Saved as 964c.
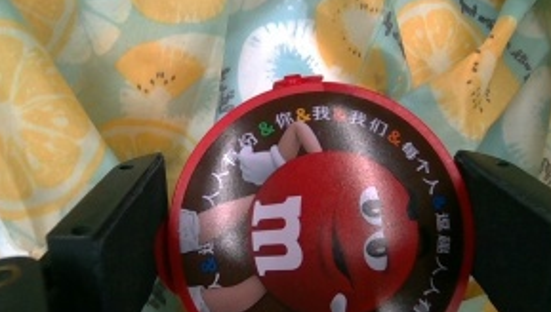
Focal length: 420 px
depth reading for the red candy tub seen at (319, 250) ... 84 millimetres
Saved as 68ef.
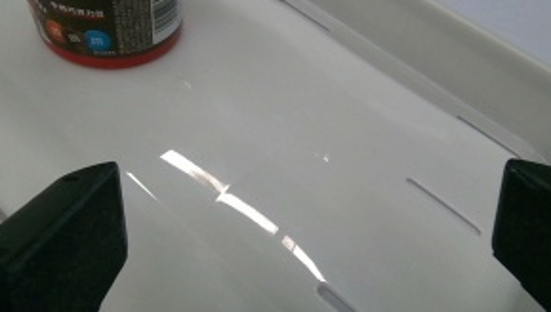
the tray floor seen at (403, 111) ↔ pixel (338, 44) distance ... 52 millimetres
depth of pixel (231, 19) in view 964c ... 153 millimetres
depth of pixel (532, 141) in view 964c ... 162 millimetres
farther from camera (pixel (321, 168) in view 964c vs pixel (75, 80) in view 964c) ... Pixel (75, 80) in view 964c
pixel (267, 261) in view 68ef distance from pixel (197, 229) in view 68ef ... 28 millimetres
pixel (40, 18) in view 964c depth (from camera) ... 132 millimetres
